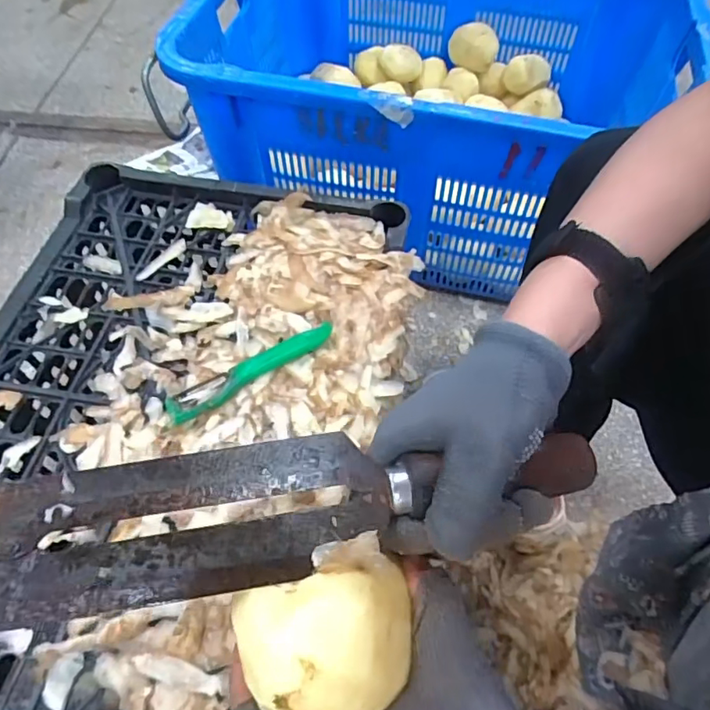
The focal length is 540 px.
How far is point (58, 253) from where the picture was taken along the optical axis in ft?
1.87

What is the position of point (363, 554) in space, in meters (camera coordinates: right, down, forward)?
(0.004, 0.078, 0.214)

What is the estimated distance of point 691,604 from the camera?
1.347 ft

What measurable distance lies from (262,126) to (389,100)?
6.91 inches

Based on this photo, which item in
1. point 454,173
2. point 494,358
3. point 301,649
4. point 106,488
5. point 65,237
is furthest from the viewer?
point 454,173

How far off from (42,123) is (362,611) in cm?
122.0

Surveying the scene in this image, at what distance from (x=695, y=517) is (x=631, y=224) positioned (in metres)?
0.25

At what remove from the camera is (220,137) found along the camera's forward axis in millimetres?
691

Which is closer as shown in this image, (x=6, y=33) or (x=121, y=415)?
(x=121, y=415)

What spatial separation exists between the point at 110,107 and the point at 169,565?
1146 millimetres

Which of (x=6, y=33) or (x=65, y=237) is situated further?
(x=6, y=33)

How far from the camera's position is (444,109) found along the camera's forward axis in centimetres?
55.1

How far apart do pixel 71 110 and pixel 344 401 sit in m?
1.00

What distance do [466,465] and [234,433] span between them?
10.04 inches

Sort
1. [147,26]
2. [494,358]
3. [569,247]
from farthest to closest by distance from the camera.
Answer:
[147,26] > [569,247] > [494,358]

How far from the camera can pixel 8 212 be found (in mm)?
961

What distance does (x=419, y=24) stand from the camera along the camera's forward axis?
2.820 feet

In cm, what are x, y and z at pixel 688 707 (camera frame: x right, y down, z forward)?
(23.1, 24.3, 37.1)

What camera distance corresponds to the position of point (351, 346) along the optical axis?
0.49 meters

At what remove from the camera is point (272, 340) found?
1.643 ft

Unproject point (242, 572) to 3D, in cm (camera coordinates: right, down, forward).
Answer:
(-4.1, 8.1, 20.6)

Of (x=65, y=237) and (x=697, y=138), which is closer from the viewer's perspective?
(x=697, y=138)

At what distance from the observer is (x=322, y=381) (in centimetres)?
47.7
